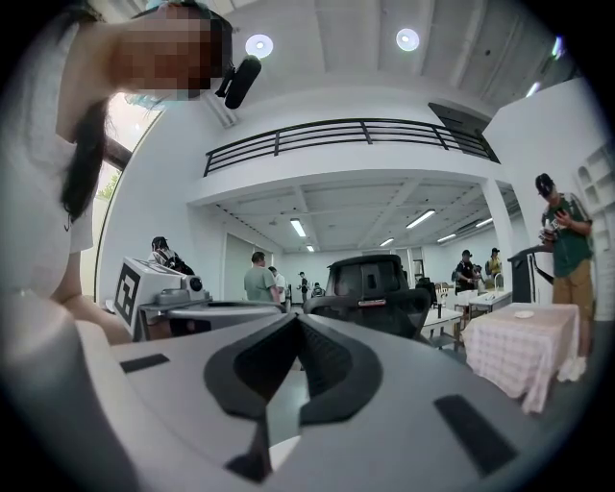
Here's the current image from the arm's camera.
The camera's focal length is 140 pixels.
The range from the camera to pixel (x=263, y=198) is 258 centimeters.
Pixel (x=401, y=193) has a depth from the camera of 215 centimeters.
Seen from the camera, pixel (x=200, y=246) lies at a depth of 237 centimeters.
Compared with pixel (x=393, y=143), pixel (x=300, y=247) is farther from the lens by 244 centimeters.
Out of pixel (x=347, y=174) and pixel (x=204, y=164), closest to the camera is pixel (x=347, y=174).
Going straight from pixel (x=263, y=198) to pixel (x=200, y=246) covers 150 centimeters.
